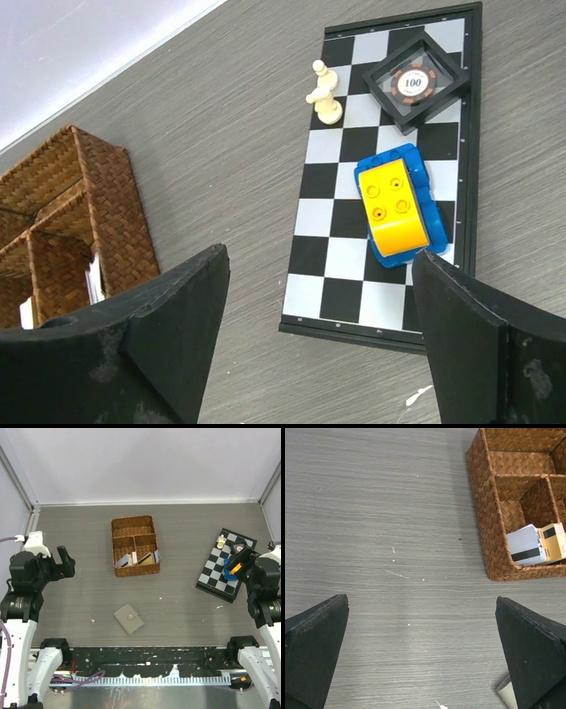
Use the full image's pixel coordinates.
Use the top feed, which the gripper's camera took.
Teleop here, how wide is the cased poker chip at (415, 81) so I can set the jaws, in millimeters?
40 mm
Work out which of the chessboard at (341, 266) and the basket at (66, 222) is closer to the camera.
the chessboard
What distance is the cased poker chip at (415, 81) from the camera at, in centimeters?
34.5 cm
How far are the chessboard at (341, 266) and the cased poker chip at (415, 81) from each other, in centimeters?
17.9 cm
